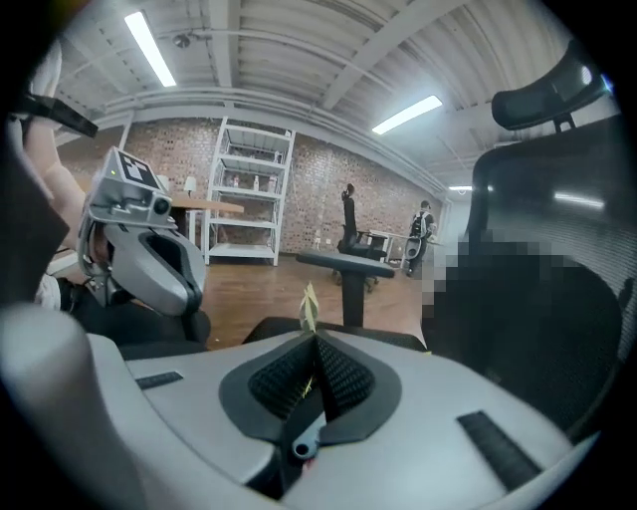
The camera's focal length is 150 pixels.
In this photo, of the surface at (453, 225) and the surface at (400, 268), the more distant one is the surface at (453, 225).
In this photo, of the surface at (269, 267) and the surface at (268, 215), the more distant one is the surface at (268, 215).
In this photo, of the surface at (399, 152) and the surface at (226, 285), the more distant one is the surface at (399, 152).
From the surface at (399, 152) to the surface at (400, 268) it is 256 centimetres.
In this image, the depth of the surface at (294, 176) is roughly 251 centimetres.
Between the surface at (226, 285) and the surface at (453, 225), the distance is 596 centimetres.
